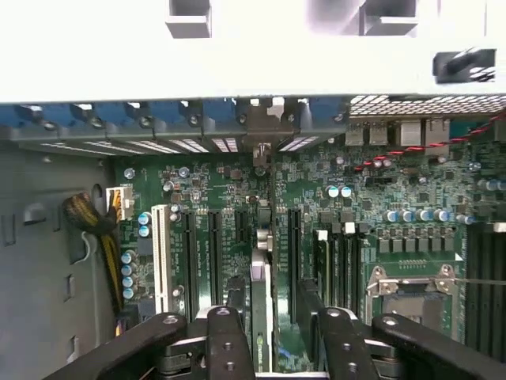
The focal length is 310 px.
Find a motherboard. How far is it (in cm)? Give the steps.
Location: (362, 218)
Endpoints: (124, 277), (485, 223)
Apparent span = sqrt((485 - 124)^2 + (277 - 223)^2) = 365 px
Real span: about 28.5 cm
Depth = focal length * real span / apparent span = 310 * 28.5 / 365 = 24.2 cm
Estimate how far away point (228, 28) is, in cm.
25.0
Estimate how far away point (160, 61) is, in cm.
8.9
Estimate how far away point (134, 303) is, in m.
0.24
